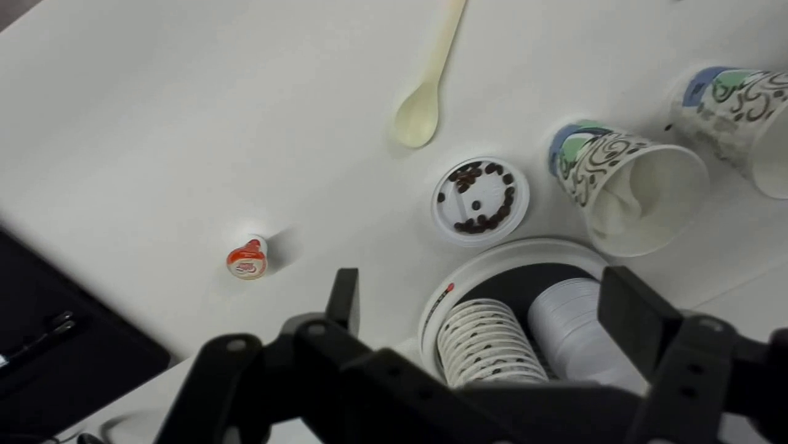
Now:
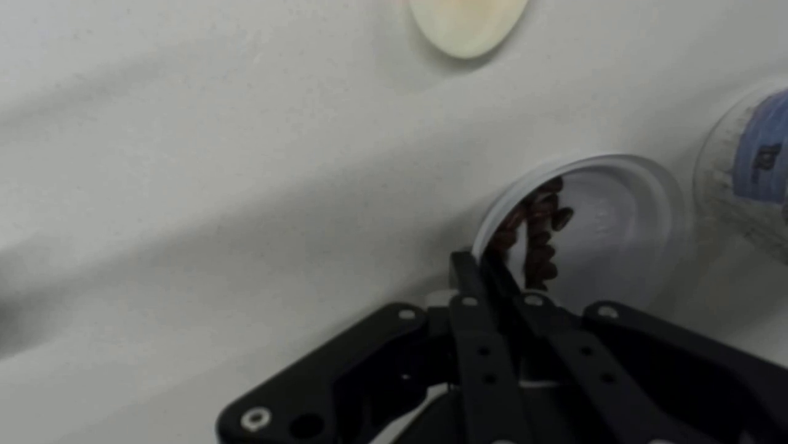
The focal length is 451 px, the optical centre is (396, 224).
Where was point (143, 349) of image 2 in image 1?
[326, 262]
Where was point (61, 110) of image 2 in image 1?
[298, 186]
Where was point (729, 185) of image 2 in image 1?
[549, 168]
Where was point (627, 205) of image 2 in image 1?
[513, 181]
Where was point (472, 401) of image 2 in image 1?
on the gripper
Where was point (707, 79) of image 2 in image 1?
[531, 126]
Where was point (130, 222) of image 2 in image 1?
[319, 217]
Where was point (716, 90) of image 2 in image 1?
[538, 129]
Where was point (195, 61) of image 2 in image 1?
[333, 164]
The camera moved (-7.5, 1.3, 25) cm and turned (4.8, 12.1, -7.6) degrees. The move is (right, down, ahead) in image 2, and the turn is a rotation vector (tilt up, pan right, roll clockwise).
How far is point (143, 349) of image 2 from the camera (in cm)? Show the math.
In image 1: (326, 262)
Lens distortion: small
Corrected for the turn = (326, 262) rotated by (-4.8, -12.1, 7.6) degrees = (215, 287)
Parallax in x = 215 - 143 = 72 px
Pixels from centre = 215 - 396 = -181 px
Depth = (focal length * move right - pixels from centre * move ahead) / parallax = (451 * (-7.5) - (-181) * 25) / 72 = (-3382.5 - (-4525)) / 72 = 1142.5 / 72 = 15.9 cm
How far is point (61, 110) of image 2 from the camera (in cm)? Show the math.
In image 1: (298, 186)
Lens distortion: small
Corrected for the turn = (298, 186) rotated by (-4.8, -12.1, 7.6) degrees = (197, 202)
Parallax in x = 197 - 61 = 136 px
Pixels from centre = 197 - 396 = -199 px
Depth = (focal length * move right - pixels from centre * move ahead) / parallax = (451 * (-7.5) - (-199) * 25) / 136 = (-3382.5 - (-4975)) / 136 = 1592.5 / 136 = 11.7 cm
